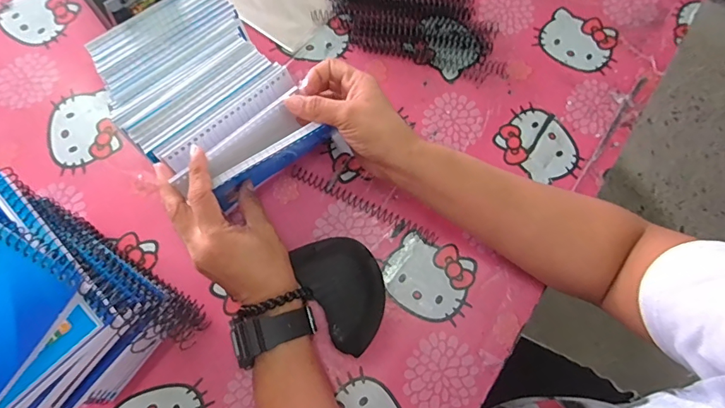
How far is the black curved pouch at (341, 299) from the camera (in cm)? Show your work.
Edges: (300, 246), (361, 355)
True span: about 11.1 cm
Span in pixels = sqrt((361 - 300)^2 + (355 - 246)^2) = 125 px
Focal length: about 440 px
Depth = focal length * true span / span in pixels = 440 * 11.1 / 125 = 39.1 cm
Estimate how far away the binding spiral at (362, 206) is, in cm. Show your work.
Edges: (292, 167), (438, 240)
True span: about 15.8 cm
Span in pixels = sqrt((438 - 292)^2 + (240 - 167)^2) = 163 px
Depth = focal length * true span / span in pixels = 440 * 15.8 / 163 = 42.7 cm
